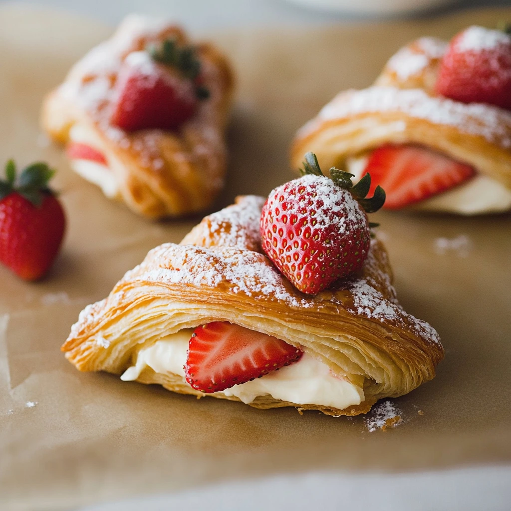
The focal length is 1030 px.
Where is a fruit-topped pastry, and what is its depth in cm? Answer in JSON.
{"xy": [267, 307], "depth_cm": 29.0}
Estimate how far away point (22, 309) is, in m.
0.354
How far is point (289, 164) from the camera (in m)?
0.437
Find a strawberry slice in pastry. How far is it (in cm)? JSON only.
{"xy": [413, 173], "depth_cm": 39.3}
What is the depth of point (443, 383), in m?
0.316
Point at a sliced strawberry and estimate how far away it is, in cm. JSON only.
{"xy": [232, 356], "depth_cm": 29.6}
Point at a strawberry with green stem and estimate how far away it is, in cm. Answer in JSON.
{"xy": [319, 226], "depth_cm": 28.5}
